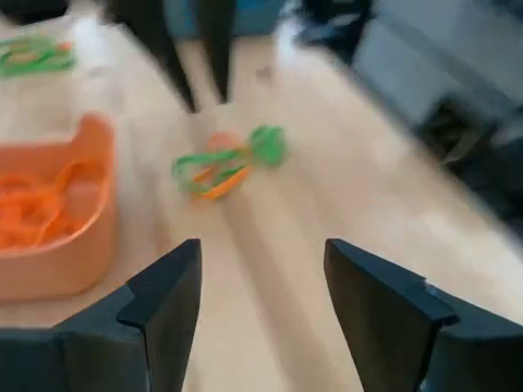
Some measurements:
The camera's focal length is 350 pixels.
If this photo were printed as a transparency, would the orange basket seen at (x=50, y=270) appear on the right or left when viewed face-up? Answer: left
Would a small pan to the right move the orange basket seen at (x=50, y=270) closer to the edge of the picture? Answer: yes
